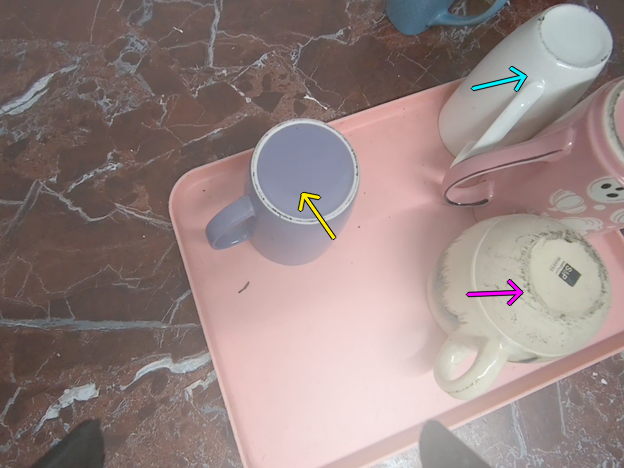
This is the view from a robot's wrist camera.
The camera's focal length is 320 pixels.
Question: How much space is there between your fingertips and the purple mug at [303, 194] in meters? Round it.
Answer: 0.15 meters away.

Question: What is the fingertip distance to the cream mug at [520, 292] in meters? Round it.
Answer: The cream mug at [520, 292] is 0.19 meters away.

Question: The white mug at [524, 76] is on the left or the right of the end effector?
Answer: Going by the photo, right.

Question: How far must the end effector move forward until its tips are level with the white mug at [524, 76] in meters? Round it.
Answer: Looks like 0.20 meters.

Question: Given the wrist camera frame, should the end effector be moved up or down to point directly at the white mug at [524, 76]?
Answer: The answer is up.

